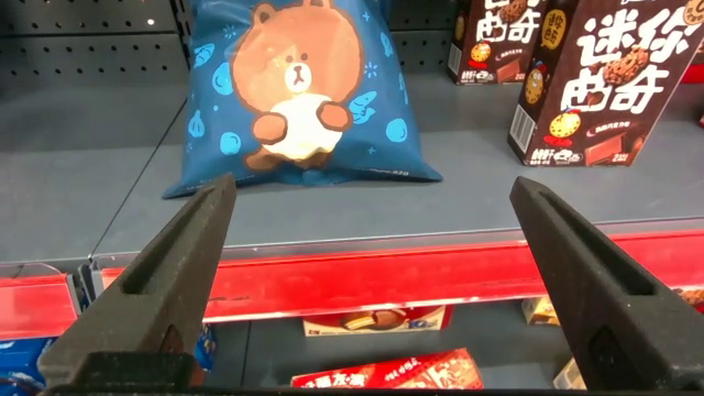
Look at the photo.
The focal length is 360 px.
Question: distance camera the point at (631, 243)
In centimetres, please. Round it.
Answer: Roughly 23 centimetres from the viewpoint.

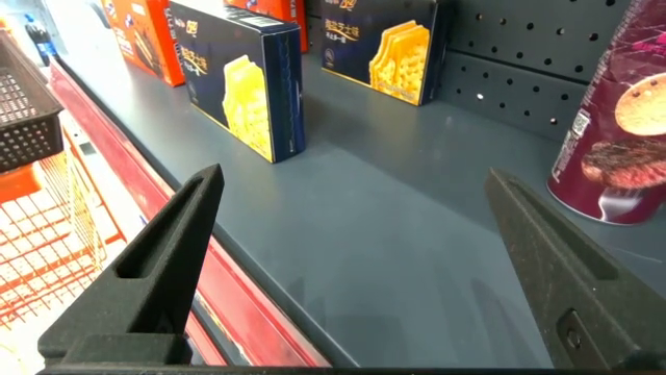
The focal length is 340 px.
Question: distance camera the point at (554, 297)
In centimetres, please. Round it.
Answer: Roughly 8 centimetres from the viewpoint.

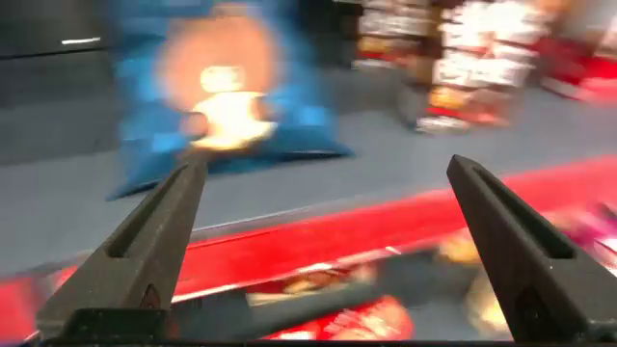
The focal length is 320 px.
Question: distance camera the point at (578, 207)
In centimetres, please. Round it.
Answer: Roughly 27 centimetres from the viewpoint.

